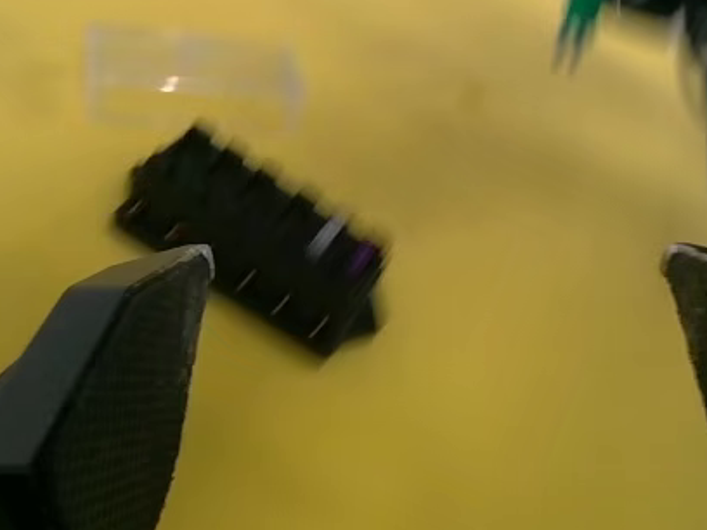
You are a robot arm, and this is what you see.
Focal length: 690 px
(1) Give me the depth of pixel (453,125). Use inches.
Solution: around 14.7 inches
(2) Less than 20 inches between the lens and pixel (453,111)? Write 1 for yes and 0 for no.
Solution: 1
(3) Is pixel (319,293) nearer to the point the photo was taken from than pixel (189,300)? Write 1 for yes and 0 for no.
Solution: 0
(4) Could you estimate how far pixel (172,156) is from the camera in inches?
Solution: around 9.5 inches
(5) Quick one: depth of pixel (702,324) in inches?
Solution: around 3.6 inches
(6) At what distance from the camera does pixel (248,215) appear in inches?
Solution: around 9.2 inches
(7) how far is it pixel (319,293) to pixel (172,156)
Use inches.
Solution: around 2.8 inches
